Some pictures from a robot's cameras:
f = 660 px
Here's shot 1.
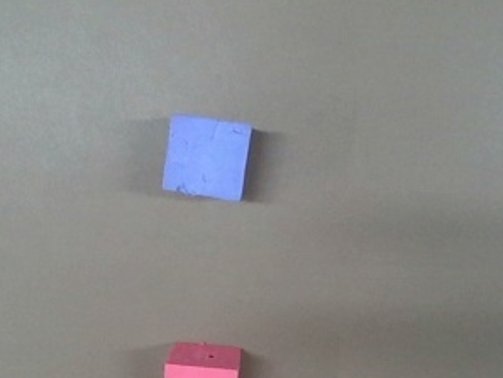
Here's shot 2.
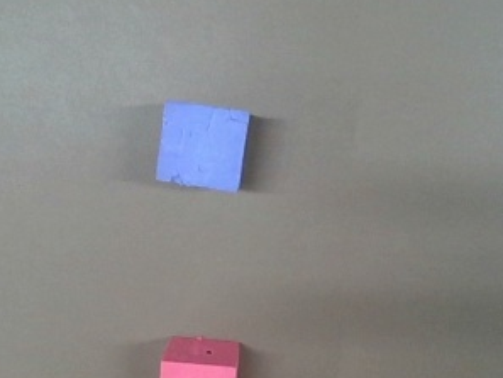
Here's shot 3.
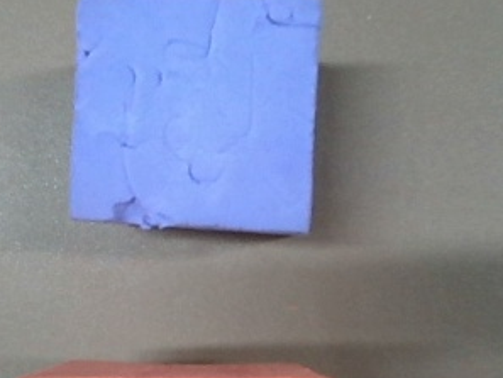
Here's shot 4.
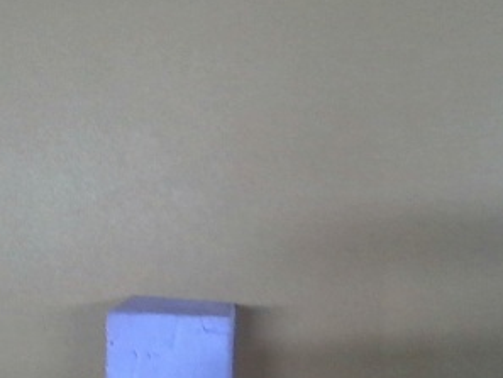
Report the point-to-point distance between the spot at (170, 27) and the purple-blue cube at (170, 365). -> 18.8 centimetres.
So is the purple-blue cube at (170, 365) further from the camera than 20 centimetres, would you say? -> Yes.
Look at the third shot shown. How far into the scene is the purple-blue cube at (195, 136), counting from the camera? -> 16.7 centimetres.
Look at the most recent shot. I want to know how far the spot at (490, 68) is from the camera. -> 37.6 centimetres.
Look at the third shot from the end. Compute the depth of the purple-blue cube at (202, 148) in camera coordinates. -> 48.4 centimetres.
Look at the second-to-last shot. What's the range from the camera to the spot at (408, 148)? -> 22.3 centimetres.
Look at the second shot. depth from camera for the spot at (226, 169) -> 48.6 centimetres.
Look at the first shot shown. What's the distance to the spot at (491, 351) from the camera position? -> 57.4 centimetres.
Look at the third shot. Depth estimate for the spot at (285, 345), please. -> 22.0 centimetres.
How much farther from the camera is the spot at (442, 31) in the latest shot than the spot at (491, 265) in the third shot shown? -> 15.8 centimetres.
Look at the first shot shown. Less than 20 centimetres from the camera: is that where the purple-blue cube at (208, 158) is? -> No.
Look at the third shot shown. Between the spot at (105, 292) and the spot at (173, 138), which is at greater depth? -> The spot at (105, 292).
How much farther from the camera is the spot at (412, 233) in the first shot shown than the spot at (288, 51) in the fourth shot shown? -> 19.0 centimetres.
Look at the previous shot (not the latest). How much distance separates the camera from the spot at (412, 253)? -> 22.1 centimetres.
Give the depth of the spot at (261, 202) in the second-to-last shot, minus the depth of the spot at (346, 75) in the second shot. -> -36.9 centimetres.
